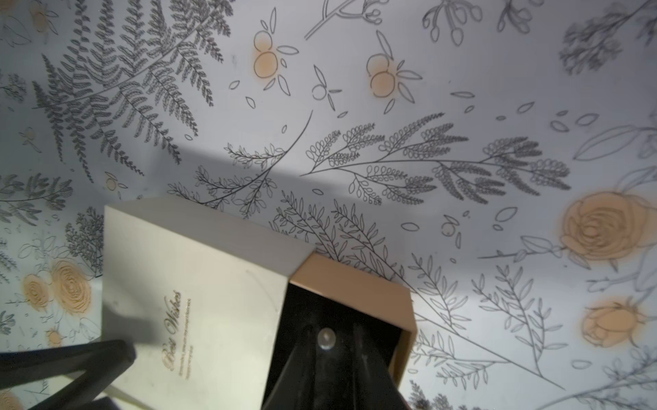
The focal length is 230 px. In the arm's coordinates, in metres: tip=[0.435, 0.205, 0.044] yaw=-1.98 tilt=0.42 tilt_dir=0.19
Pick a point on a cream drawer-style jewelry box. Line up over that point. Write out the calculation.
Cream drawer-style jewelry box: pixel (202, 275)
Going straight down, the gripper lands at: (345, 302)
Gap right in the picture ≈ -0.056 m
Gap up in the picture ≈ 0.023 m
Picture right, in the arm's axes = (cos(yaw), sin(yaw)) = (cos(-1.98), sin(-1.98)) = (-0.398, -0.917)
Picture up, in the arm's axes = (-sin(yaw), cos(yaw)) = (0.917, -0.398)
Move = gap right · picture right + gap up · picture up = -0.056 · (-0.398, -0.917) + 0.023 · (0.917, -0.398) = (0.043, 0.042) m
Goal = tip + move = (0.435, 0.205) + (0.043, 0.042) = (0.478, 0.247) m
Distance to move = √(0.043² + 0.042²) = 0.060 m
Lined up before the move (within 0.02 m)? 0.060 ≥ 0.02, so no
